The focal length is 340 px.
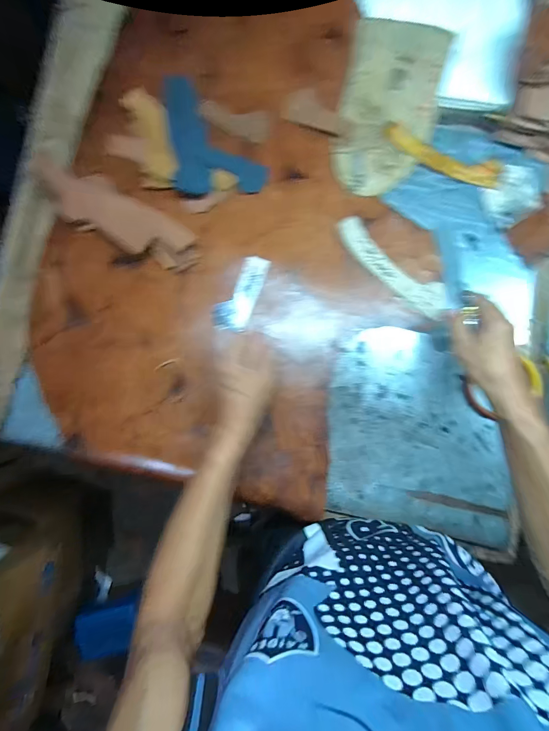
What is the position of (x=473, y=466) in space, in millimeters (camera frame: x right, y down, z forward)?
(288, 146, 485)

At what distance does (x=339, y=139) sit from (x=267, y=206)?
149 mm

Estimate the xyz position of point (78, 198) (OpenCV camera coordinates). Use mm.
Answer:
(-310, -265, 532)

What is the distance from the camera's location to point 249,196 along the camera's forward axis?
546mm

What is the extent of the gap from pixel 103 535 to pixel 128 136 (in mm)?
1488

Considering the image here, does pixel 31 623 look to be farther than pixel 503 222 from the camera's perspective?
Yes

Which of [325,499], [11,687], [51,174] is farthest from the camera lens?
[11,687]

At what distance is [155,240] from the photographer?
0.514 m

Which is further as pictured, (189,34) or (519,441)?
(189,34)

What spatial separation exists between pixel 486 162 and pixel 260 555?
0.738 meters

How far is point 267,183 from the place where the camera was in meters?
0.544

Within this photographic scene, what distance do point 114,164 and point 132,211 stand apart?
0.089 metres

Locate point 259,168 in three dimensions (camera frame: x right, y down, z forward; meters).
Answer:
(-0.025, -0.317, 0.539)

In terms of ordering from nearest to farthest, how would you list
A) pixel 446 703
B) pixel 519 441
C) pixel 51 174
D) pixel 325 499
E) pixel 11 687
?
pixel 446 703 < pixel 519 441 < pixel 325 499 < pixel 51 174 < pixel 11 687

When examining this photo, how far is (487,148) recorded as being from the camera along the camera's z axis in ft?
1.711

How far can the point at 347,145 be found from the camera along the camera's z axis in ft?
1.726

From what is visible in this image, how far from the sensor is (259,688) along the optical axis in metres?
0.219

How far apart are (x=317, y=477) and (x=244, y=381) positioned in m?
0.191

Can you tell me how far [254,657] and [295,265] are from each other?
1.552 feet

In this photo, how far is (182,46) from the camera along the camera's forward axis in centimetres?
57.2

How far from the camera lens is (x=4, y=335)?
21.25 inches

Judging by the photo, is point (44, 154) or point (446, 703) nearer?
point (446, 703)

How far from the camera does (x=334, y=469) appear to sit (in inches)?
19.67
